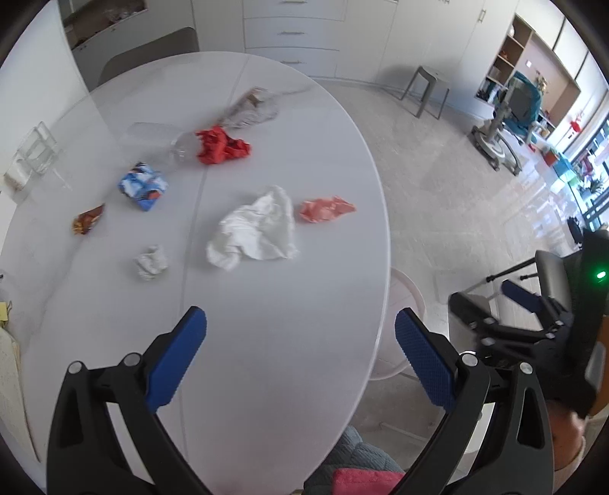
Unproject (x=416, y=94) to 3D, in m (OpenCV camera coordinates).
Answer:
(1.169, -1.536, 1.750)

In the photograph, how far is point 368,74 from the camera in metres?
1.639

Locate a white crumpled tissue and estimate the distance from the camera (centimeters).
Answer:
(255, 230), 26.2 centimeters

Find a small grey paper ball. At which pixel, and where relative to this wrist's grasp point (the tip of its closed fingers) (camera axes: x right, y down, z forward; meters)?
[152,262], offset (-0.162, -0.020, 0.090)

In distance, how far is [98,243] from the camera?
0.804 ft

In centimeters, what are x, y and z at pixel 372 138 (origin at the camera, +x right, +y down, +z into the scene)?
(49.9, -75.6, 142.2)

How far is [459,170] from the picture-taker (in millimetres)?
1405

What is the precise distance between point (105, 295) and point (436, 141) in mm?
2072

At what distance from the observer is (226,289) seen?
23.7 cm

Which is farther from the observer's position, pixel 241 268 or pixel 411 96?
pixel 411 96

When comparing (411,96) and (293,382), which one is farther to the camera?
(411,96)

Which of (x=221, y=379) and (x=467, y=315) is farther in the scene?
(x=221, y=379)

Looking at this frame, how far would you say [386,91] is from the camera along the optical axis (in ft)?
5.741

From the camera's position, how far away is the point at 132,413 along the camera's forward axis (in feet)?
0.135

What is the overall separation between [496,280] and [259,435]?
155.8 cm

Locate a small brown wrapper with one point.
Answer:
(86, 219)

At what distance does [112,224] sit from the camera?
0.846 ft

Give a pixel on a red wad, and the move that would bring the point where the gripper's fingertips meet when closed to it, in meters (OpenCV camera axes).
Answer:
[220,146], offset (-0.101, -0.167, 0.139)

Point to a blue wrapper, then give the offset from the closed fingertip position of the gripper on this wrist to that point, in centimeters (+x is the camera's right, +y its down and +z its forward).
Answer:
(144, 186), offset (-20.4, -11.6, 12.0)

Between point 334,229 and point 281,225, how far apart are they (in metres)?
0.063

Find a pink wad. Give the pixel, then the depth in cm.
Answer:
(325, 209), 25.6 cm

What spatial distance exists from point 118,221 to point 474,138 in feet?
8.606

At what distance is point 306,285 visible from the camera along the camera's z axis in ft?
0.803
